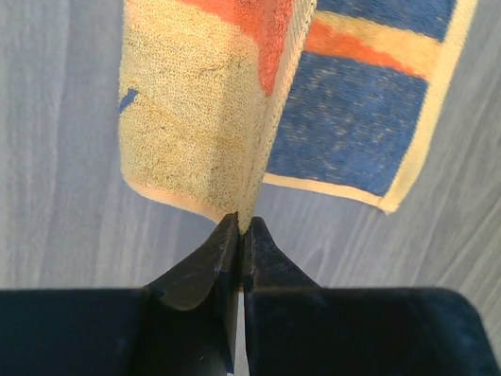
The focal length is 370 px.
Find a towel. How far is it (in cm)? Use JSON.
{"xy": [216, 19], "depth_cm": 15.5}
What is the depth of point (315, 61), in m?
0.166
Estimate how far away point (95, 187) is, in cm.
19.1
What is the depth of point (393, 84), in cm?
17.3
